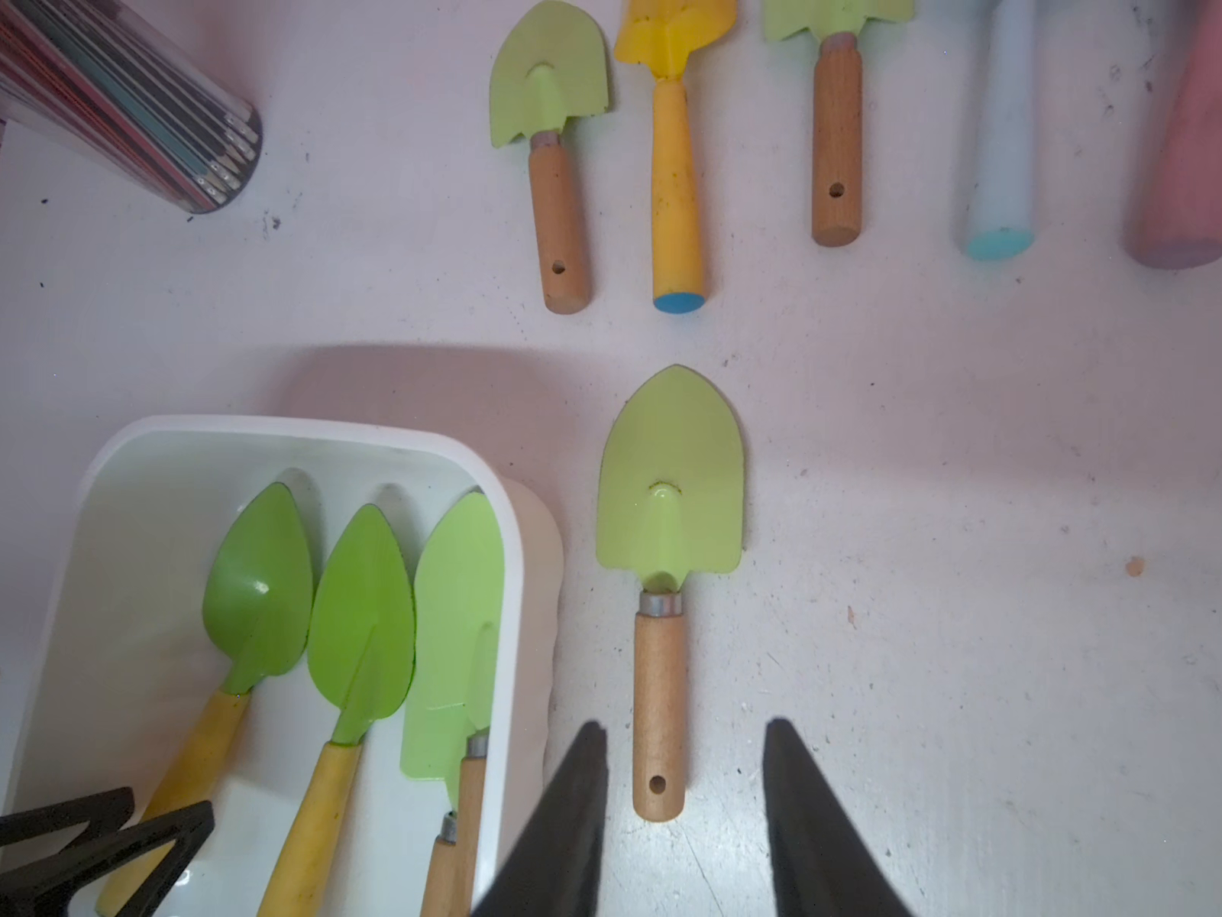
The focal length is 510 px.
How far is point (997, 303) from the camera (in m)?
0.228
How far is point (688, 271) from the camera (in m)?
0.241
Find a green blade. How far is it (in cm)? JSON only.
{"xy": [669, 523], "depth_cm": 23.5}
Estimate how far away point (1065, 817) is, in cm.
19.9
